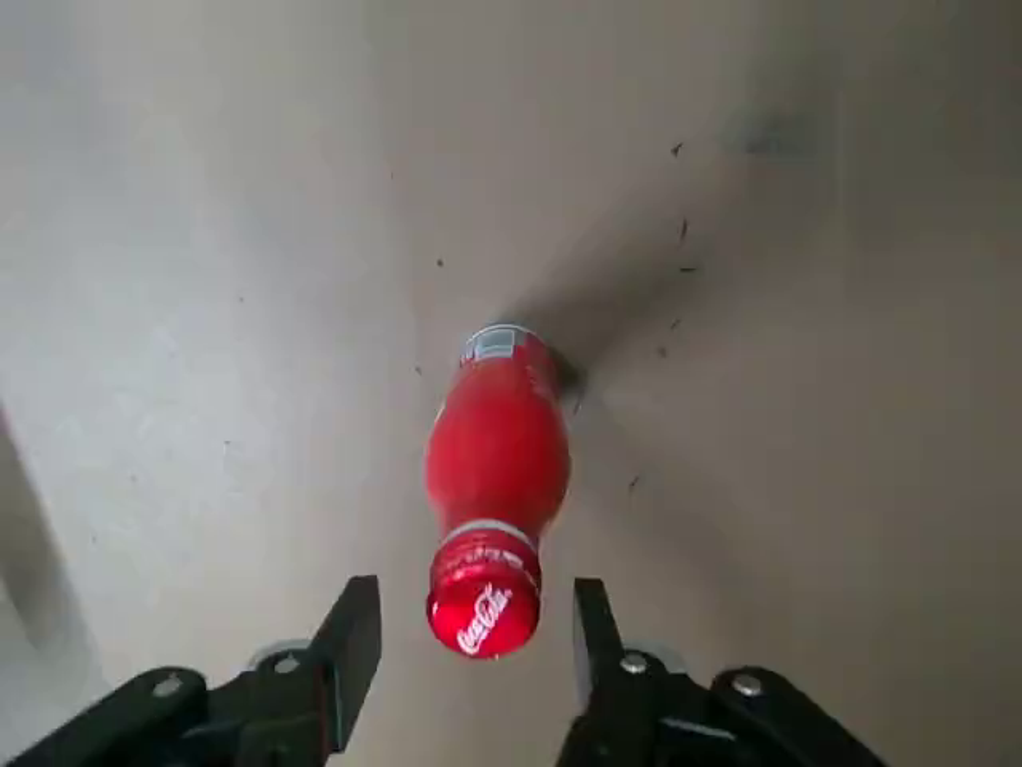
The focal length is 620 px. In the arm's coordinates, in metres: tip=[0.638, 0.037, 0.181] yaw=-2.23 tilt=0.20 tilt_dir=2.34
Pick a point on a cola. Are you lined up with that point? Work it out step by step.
Cola: pixel (497, 464)
Going straight down, the gripper lands at: (479, 602)
Gap right in the image ≈ 0.003 m
Gap up in the image ≈ 0.021 m
Image right, in the arm's axes = (cos(yaw), sin(yaw)) = (cos(-2.23), sin(-2.23)) = (-0.612, -0.790)
Image up, in the arm's axes = (-sin(yaw), cos(yaw)) = (0.790, -0.612)
Move = gap right × image right + gap up × image up = 0.003 × (-0.612, -0.790) + 0.021 × (0.790, -0.612) = (0.015, -0.015) m
Goal = tip + move = (0.638, 0.037) + (0.015, -0.015) = (0.653, 0.022) m
Distance to move = √(0.015² + (-0.015)²) = 0.021 m
Lined up (within 0.02 m)? 0.021 ≥ 0.02, so no
